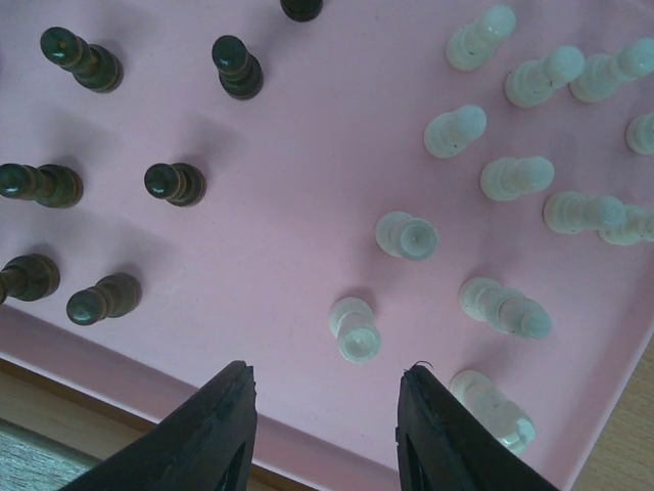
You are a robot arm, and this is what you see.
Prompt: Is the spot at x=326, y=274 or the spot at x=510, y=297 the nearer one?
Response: spot at x=510, y=297

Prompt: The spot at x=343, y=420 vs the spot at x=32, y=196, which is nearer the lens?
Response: spot at x=32, y=196

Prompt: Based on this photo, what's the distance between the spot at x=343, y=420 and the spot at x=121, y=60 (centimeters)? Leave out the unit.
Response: 15.8

